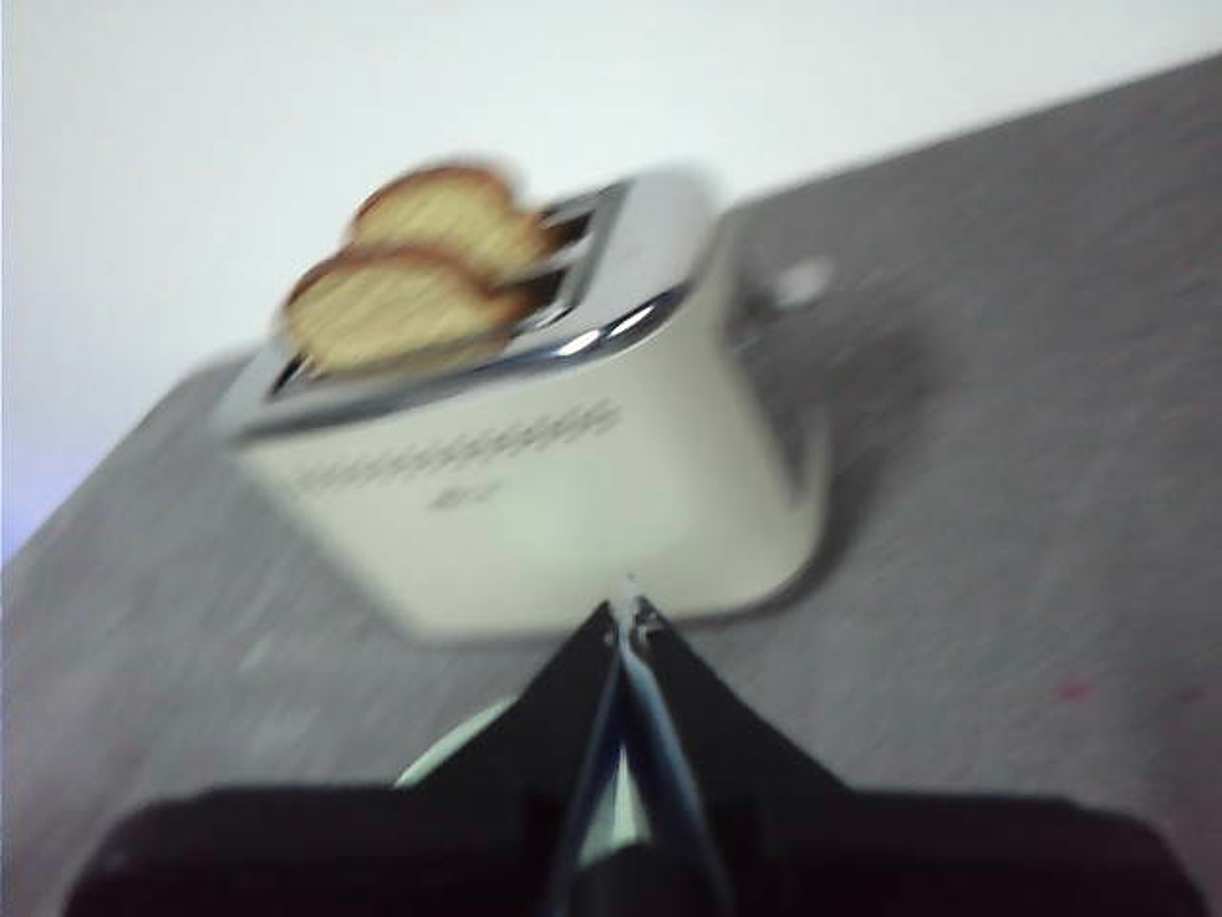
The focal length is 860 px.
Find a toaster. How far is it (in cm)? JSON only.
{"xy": [489, 488], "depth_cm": 36.8}
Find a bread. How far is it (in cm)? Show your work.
Location: (363, 310)
Edge pixels: (283, 317), (518, 293)
Apparent size = √((518 - 283)² + (317 - 293)²) = 236 px
Real size ≈ 10.2 cm
Depth = focal length × real size / apparent size = 860 × 10.2 / 236 = 37.2 cm
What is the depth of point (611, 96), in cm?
73.8
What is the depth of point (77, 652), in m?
0.661
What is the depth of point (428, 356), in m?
0.353
